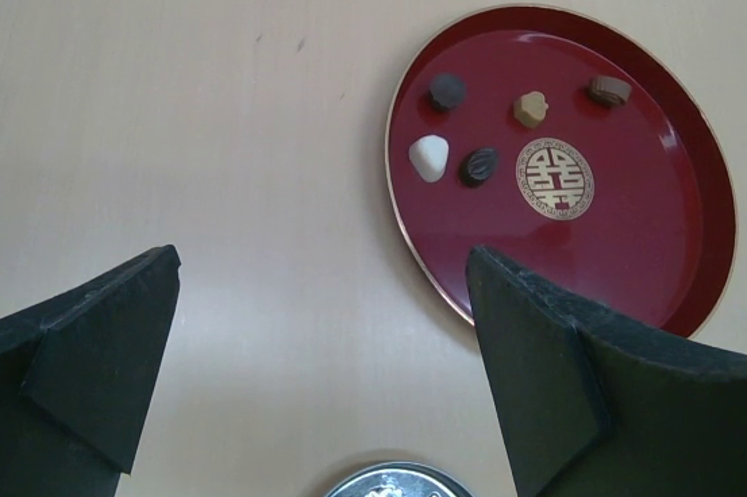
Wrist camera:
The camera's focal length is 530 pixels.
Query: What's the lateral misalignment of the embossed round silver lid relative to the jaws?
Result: right 3.4 centimetres
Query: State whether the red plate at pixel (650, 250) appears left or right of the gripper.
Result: right
